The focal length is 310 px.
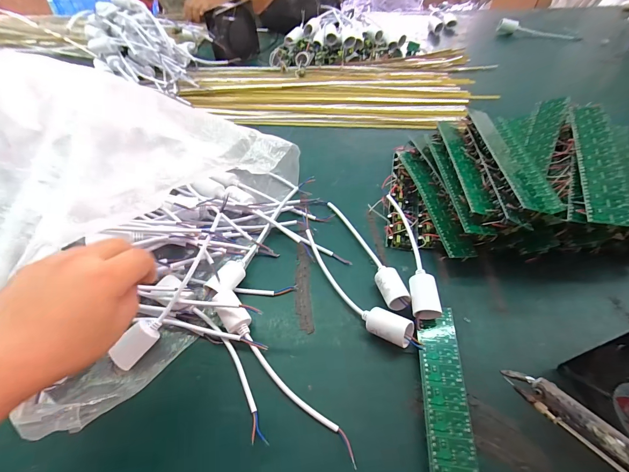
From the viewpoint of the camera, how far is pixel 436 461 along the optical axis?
260mm

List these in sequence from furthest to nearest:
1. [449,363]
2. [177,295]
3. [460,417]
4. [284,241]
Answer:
1. [284,241]
2. [177,295]
3. [449,363]
4. [460,417]

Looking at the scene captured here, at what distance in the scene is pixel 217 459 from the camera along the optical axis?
11.71 inches

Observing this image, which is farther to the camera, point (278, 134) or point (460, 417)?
point (278, 134)

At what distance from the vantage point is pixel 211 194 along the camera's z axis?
432 millimetres

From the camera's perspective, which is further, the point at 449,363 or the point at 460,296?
the point at 460,296

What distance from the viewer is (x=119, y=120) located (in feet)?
1.383

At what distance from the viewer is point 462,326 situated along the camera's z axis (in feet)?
1.146

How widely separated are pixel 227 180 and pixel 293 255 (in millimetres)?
163

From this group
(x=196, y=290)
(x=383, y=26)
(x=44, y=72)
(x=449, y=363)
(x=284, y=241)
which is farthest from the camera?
(x=383, y=26)

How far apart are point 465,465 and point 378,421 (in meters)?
0.077

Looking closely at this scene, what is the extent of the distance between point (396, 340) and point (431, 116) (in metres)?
0.460

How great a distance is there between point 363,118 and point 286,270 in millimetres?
372

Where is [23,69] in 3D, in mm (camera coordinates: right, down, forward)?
(-440, -252, 466)

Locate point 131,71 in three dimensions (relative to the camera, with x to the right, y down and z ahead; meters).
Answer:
(-0.378, -0.339, 0.633)

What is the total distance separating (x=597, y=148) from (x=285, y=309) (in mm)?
401

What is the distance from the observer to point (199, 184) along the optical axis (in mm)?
428

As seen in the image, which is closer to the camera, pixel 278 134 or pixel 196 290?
pixel 196 290

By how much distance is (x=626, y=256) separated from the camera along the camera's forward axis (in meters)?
0.377

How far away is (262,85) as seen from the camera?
0.649 m

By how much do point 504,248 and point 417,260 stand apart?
118 millimetres

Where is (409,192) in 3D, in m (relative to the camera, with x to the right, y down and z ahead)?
(0.141, -0.065, 0.458)

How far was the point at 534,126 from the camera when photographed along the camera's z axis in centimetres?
43.5
